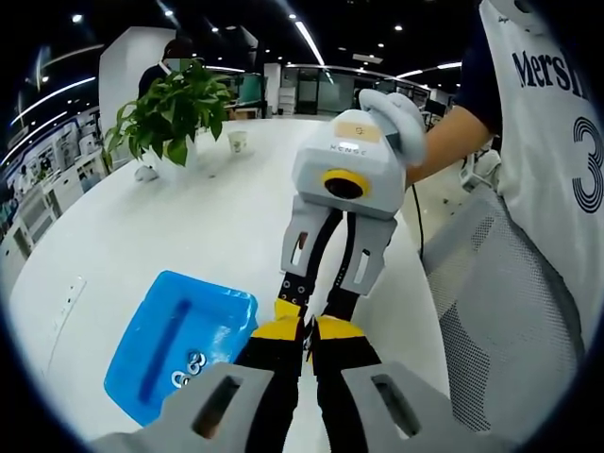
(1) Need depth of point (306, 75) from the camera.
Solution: About 468.1 centimeters from the camera.
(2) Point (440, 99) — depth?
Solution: Depth: 403.5 centimeters.
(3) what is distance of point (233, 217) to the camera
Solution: Estimated at 35.5 centimeters.
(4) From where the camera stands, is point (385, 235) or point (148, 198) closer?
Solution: Looks like point (385, 235).
